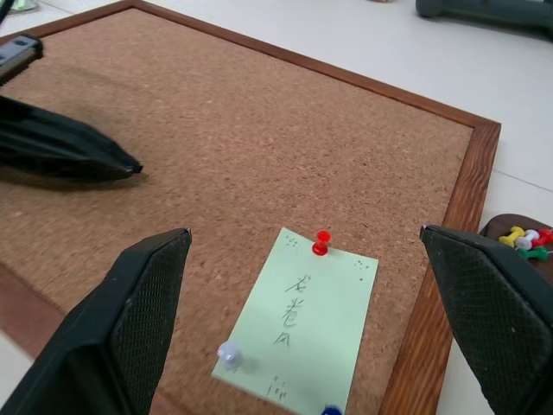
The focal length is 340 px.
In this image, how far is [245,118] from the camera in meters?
0.240

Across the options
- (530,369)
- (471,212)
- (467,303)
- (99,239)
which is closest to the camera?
(530,369)

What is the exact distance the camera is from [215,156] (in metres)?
0.209

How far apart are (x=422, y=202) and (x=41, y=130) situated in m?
0.205

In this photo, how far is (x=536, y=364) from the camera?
0.059 metres

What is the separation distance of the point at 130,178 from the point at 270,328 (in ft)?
0.376

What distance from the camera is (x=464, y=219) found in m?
0.188

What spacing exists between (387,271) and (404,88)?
22.6 centimetres

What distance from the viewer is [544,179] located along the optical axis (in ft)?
0.817

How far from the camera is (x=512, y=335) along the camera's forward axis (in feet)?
0.214

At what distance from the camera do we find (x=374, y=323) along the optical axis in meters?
0.146

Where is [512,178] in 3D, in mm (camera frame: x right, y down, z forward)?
(177, -22, 246)

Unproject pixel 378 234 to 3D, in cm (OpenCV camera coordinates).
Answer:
(5.7, 1.4, 17.9)

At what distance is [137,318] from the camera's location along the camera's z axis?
0.214ft

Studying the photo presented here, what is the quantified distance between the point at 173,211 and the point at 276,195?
0.184 ft

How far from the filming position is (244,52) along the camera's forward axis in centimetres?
31.1

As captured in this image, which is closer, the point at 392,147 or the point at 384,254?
the point at 384,254

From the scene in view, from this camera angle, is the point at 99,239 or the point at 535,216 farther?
the point at 535,216

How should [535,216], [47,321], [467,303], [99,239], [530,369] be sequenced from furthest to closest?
[535,216] > [99,239] > [47,321] > [467,303] > [530,369]

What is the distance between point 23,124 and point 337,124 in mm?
187

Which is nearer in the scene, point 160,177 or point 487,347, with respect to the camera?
point 487,347

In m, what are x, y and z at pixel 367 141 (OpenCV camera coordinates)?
(0.066, -0.046, 0.233)
